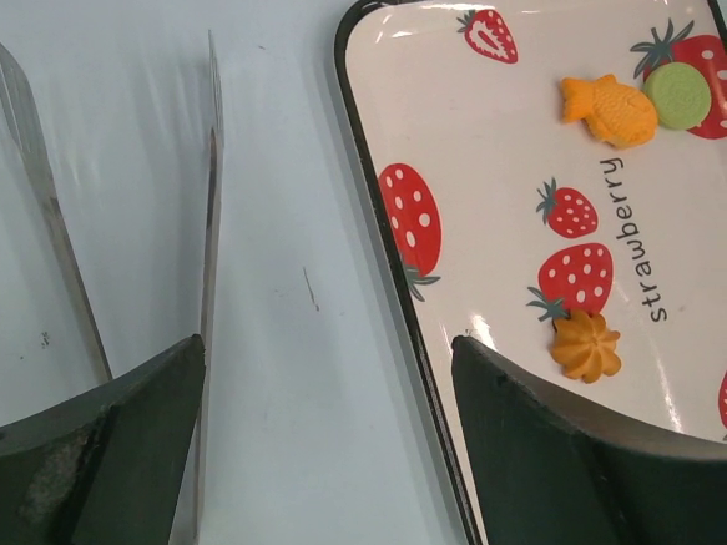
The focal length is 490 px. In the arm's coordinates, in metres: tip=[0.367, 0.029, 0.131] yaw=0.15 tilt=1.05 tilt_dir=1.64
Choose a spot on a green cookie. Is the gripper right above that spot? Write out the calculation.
Green cookie: at (678, 90)
Where the gripper would land: (299, 360)
Error right in the picture ~ 0.245 m
Error up in the picture ~ 0.171 m
Picture right, in the arm's axes = (cos(yaw), sin(yaw)) = (cos(0.15), sin(0.15)) = (0.989, 0.149)
Picture up, in the arm's axes = (-sin(yaw), cos(yaw)) = (-0.149, 0.989)
Move = error right * picture right + error up * picture up = 0.245 * (0.989, 0.149) + 0.171 * (-0.149, 0.989) = (0.217, 0.206) m
Goal = tip + move = (0.367, 0.029) + (0.217, 0.206) = (0.584, 0.235) m
Distance to move = sqrt(0.217**2 + 0.206**2) = 0.299 m
Lined up (within 0.02 m)? 0.299 >= 0.02, so no
